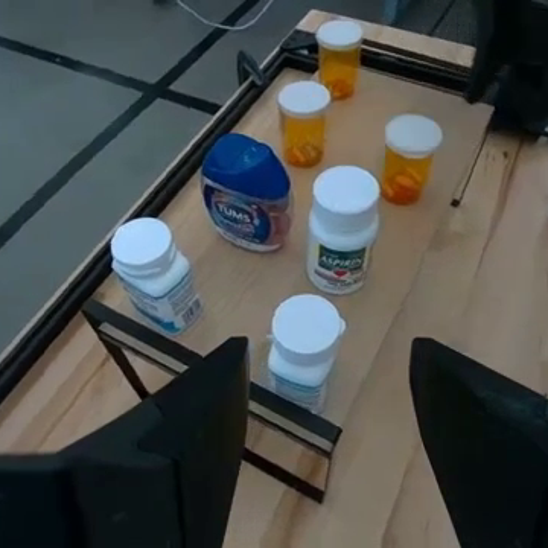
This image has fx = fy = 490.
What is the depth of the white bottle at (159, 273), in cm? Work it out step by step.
Physical size ≈ 4.4 cm
Edge pixels: (128, 291), (184, 259)
Size in the image = √((184 − 128)² + (291 − 259)²) = 64 px
Depth = focal length × physical size / size in the image = 490 × 4.4 / 64 = 33.7 cm
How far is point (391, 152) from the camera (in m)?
0.395
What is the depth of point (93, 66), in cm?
227.5
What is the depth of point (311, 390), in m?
0.292
